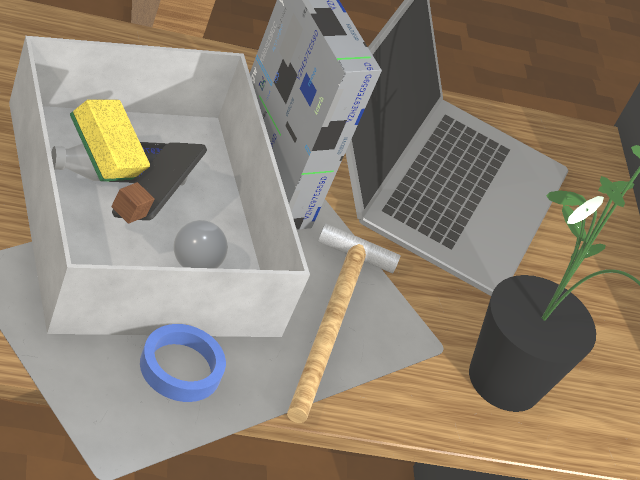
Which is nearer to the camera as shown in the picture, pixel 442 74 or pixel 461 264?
pixel 461 264

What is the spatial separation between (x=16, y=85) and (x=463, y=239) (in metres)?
0.645

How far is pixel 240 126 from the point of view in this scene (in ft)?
7.437

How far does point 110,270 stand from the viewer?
193.7 cm

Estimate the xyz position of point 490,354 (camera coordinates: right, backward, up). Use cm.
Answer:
(21.3, -209.4, -14.3)

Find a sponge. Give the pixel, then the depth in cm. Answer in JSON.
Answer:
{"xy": [109, 140], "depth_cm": 210.7}

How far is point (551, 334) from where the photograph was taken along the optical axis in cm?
207.8

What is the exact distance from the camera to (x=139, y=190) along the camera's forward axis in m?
2.062

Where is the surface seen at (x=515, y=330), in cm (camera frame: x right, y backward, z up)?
(24.1, -206.3, -11.2)

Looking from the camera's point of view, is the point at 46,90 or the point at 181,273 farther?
the point at 46,90

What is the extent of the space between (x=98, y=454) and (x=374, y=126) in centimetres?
65.3

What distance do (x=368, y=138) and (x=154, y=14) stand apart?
1407mm

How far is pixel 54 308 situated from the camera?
1.967m

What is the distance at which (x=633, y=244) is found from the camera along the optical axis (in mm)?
2456

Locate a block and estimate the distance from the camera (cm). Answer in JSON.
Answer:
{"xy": [132, 202], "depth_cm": 204.2}

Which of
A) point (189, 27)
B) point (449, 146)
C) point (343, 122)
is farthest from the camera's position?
point (189, 27)

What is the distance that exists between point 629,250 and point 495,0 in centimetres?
215.8

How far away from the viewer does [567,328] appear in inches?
82.48

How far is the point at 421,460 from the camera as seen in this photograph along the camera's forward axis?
2074 millimetres
